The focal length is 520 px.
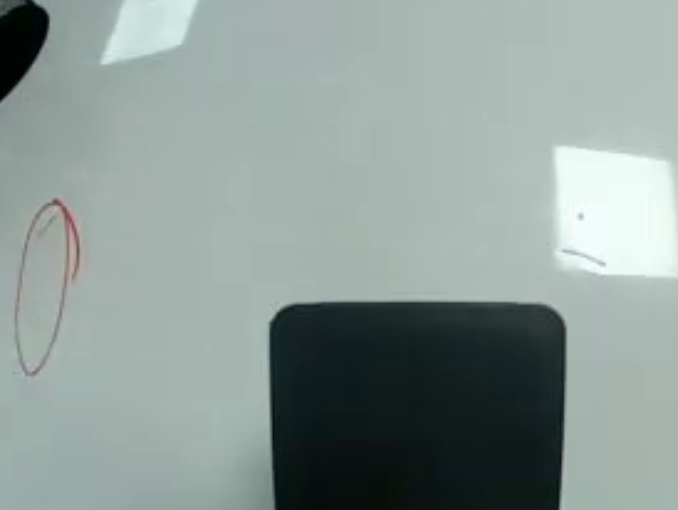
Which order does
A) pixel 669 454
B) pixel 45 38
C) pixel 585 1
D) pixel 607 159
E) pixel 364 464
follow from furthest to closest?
pixel 45 38 → pixel 585 1 → pixel 607 159 → pixel 669 454 → pixel 364 464

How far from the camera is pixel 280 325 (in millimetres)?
88

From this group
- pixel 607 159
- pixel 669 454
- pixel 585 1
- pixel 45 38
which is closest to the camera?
pixel 669 454

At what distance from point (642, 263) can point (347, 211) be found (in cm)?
11.6

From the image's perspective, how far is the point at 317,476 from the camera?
3.23 inches

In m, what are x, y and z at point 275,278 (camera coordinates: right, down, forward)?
(-0.024, 0.009, 0.199)

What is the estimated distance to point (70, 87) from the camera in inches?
9.93

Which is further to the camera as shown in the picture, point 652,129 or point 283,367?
point 652,129

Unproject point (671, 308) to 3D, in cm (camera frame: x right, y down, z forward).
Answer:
(12.6, 1.5, 16.9)

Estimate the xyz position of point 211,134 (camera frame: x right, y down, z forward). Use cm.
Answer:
(-5.6, -5.4, 22.3)

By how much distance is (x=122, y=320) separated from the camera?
0.681 feet

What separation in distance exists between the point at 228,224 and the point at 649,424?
0.595 feet

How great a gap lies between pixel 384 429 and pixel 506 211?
0.427 feet

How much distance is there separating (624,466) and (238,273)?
0.165m

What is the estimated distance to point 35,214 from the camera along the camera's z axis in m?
0.234

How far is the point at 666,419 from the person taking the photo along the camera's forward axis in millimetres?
159

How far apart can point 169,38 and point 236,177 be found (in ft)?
0.325

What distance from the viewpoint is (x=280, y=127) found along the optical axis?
217mm

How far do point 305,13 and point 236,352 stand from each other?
0.160 meters

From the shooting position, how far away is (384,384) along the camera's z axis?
0.275ft

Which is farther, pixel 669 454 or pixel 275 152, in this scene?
pixel 275 152

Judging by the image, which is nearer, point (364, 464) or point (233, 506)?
point (364, 464)

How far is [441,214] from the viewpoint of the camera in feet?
0.638
